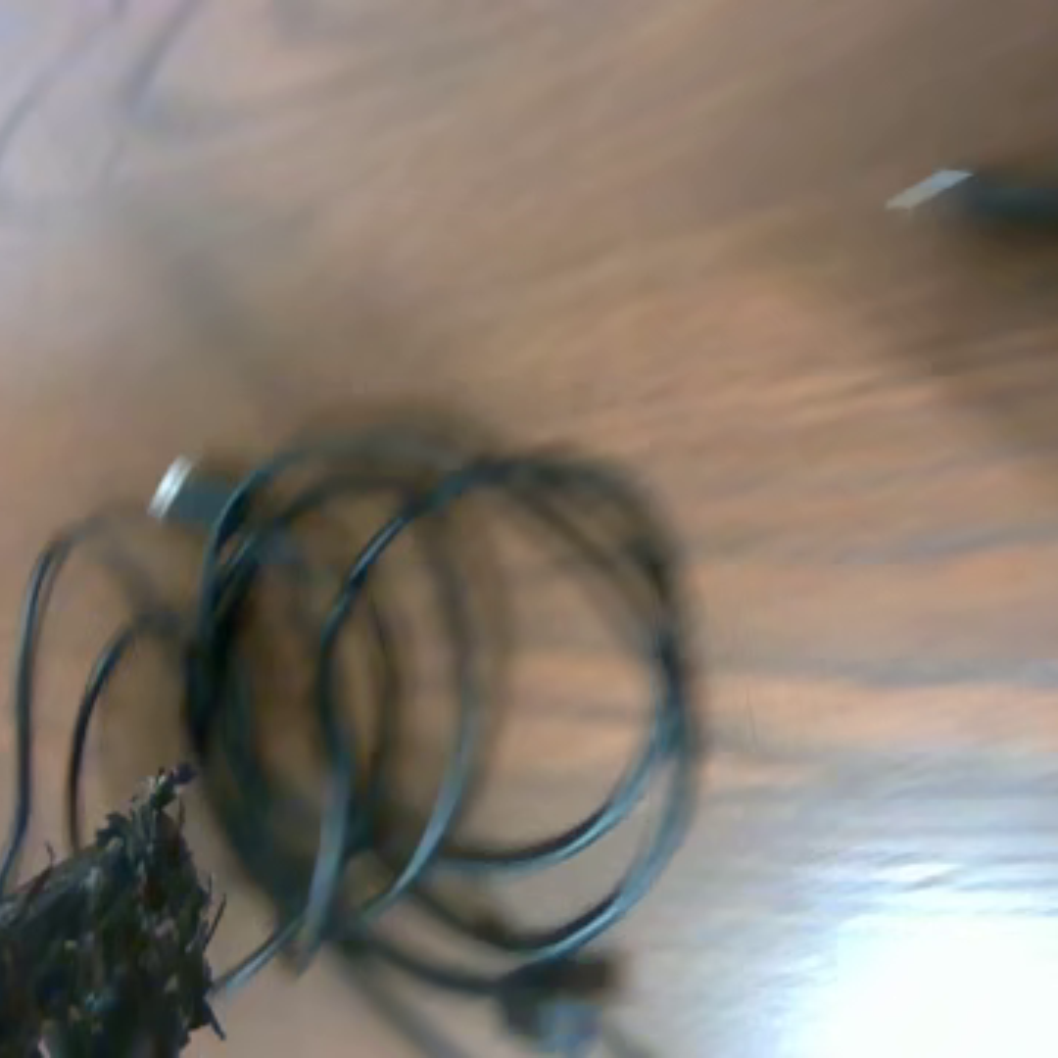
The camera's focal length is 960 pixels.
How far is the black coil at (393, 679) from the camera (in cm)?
27.4
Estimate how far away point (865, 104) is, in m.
0.205
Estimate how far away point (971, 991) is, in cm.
18.4
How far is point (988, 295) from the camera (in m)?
0.189
